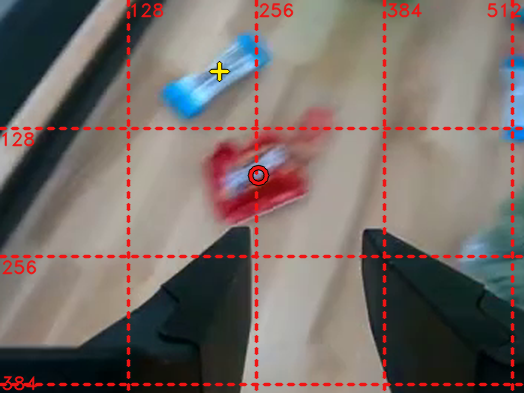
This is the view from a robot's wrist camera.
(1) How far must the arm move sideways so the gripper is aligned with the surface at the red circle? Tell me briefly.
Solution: Best guess: 1.6 cm to the left.
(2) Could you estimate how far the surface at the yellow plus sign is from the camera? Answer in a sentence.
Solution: I'd say 39.3 cm.
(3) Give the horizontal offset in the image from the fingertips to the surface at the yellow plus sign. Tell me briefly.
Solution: 4.9 cm to the left, approximately.
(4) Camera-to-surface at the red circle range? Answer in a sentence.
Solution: It's 37.8 cm away.
